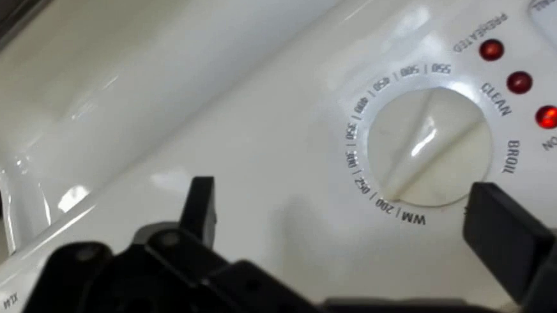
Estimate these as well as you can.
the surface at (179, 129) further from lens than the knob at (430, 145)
yes
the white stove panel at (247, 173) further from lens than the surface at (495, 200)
yes
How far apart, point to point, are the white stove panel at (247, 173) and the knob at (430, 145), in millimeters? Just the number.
87
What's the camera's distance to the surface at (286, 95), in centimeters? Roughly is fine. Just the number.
23
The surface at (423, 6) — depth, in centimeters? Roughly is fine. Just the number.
21
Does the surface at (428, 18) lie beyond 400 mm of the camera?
no
